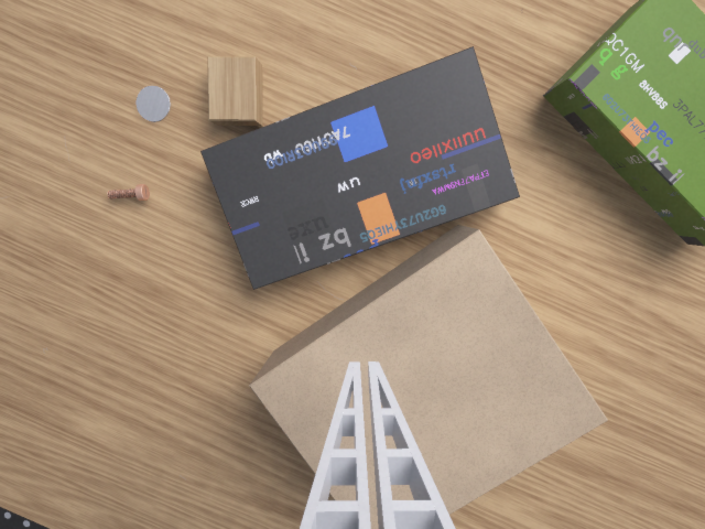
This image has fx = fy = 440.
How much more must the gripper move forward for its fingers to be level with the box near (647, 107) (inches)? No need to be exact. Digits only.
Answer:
5
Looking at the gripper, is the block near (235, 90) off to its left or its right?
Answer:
left
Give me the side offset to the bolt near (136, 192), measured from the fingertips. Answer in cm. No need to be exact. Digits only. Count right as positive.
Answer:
-15
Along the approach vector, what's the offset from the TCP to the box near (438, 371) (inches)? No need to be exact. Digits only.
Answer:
2
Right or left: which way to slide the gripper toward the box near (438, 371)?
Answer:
right
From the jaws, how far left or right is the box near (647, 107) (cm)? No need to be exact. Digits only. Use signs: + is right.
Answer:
17
